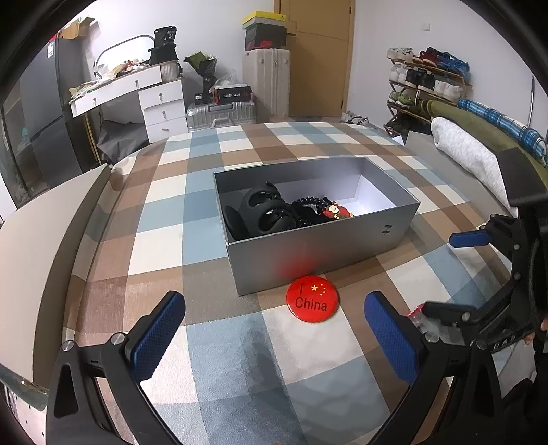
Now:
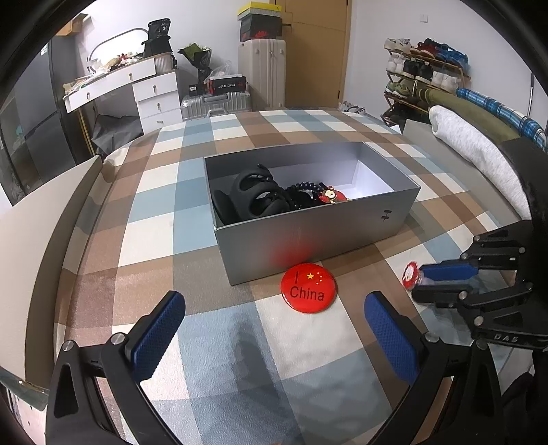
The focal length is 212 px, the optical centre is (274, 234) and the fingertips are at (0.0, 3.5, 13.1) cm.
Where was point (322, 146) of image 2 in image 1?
[326, 162]
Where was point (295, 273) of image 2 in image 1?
[300, 285]
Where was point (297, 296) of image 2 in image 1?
[302, 306]
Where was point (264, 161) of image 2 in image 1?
[271, 177]
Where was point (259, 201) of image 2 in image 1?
[267, 217]
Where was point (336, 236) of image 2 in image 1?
[339, 250]
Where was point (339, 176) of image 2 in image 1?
[342, 190]
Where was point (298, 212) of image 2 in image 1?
[303, 229]
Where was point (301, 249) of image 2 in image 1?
[306, 262]
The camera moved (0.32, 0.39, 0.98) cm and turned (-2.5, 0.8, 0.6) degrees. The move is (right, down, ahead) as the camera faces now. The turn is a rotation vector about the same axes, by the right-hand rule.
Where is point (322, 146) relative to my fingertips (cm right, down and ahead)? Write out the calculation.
Same point in image 1: (326, 162)
Lens distortion: small
With the camera's turn undone = (326, 162) rotated by (2.5, -0.8, -0.6) degrees = (323, 151)
Disparity in y = 151 - 146 = 5 px, too small to triangulate
Depth ≈ 21.1 cm
Right of the camera ≈ 5.2 cm
Down from the camera ≈ -9.5 cm
From the fingertips = (right, down, depth) - fingertips = (5.2, -9.5, 21.1) - (0.0, 3.5, 13.1) = (5.2, -13.0, 8.0) cm
Would closing now pinch that exact spot? no
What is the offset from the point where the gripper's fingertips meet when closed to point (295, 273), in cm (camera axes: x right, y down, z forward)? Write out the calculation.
Same point in image 1: (300, 285)
Lens distortion: small
With the camera's turn undone = (300, 285) rotated by (2.5, -0.8, -0.6) degrees = (297, 275)
Disparity in x = 297 - 295 = 2 px, too small to triangulate
Depth ≈ 16.7 cm
Right of the camera = (x - centre x) × depth / focal length = (295 - 274) × 16.7 / 212 = 1.7 cm
Down from the camera = (y - centre y) × depth / focal length = (273 - 234) × 16.7 / 212 = 3.1 cm
From the fingertips = (right, down, depth) - fingertips = (1.7, 3.1, 16.7) - (0.0, 3.5, 13.1) = (1.7, -0.4, 3.6) cm
Would closing now pinch that exact spot? no
